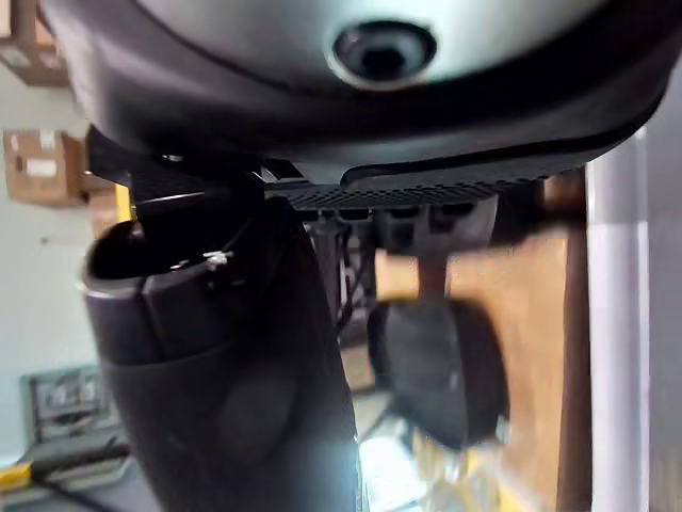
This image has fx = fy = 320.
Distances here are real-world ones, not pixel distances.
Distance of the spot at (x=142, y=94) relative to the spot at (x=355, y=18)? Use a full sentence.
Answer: Taking depth into account, the spot at (x=355, y=18) and the spot at (x=142, y=94) are 3.3 centimeters apart.
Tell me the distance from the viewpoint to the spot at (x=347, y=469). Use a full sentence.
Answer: The range from the camera to the spot at (x=347, y=469) is 7.7 centimeters.
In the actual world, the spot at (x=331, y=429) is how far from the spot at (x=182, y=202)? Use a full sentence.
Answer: The straight-line distance between the spot at (x=331, y=429) and the spot at (x=182, y=202) is 5.8 centimeters.
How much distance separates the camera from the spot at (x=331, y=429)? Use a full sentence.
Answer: Seen from the camera, the spot at (x=331, y=429) lies at a depth of 7.3 centimeters.
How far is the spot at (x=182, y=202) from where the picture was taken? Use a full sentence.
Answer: The camera sees the spot at (x=182, y=202) at a depth of 6.2 centimeters.
